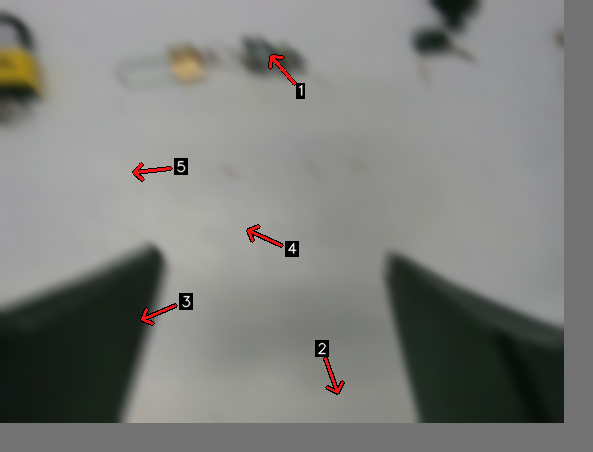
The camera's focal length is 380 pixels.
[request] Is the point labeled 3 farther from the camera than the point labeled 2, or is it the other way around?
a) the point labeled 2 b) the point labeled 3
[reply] a
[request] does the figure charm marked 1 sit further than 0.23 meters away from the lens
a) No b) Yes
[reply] b
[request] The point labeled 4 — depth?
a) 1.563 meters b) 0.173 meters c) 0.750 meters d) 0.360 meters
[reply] d
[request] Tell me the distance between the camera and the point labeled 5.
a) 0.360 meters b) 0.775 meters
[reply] a
